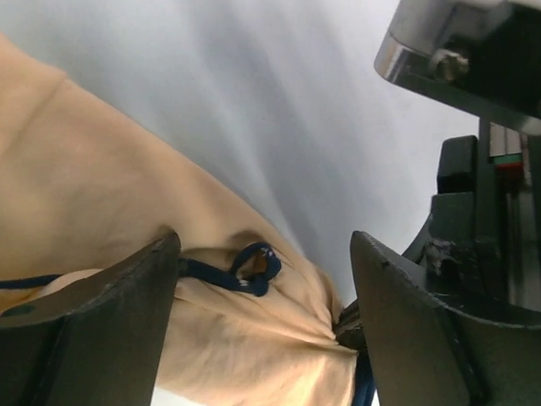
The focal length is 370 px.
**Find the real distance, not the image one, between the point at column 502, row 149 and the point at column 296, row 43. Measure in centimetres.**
10.8 centimetres

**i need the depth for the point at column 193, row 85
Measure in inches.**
6.2 inches

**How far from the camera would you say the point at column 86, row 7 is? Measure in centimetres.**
13.5 centimetres

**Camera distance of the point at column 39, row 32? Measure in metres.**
0.129 metres

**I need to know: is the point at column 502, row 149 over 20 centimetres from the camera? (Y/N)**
N

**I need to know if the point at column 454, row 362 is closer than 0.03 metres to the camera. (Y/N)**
N

